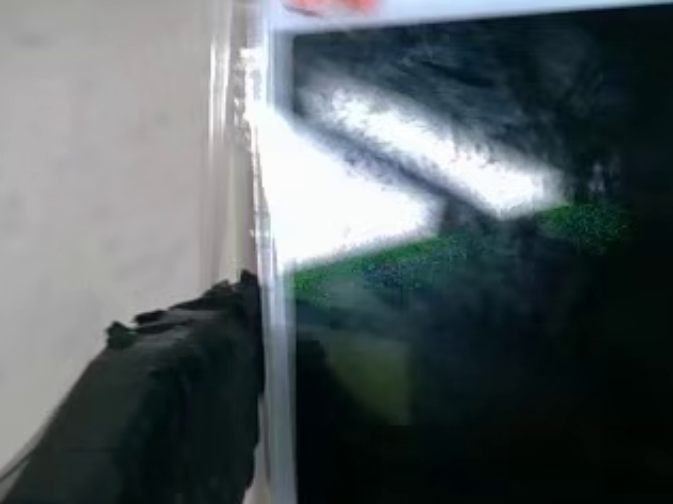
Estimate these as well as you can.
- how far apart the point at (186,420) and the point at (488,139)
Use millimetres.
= 44
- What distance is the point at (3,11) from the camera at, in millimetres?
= 110
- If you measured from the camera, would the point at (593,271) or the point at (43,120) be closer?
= point at (593,271)
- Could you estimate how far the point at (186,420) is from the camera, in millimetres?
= 75
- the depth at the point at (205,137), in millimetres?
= 107
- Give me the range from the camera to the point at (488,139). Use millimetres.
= 92
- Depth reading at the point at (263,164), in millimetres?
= 98
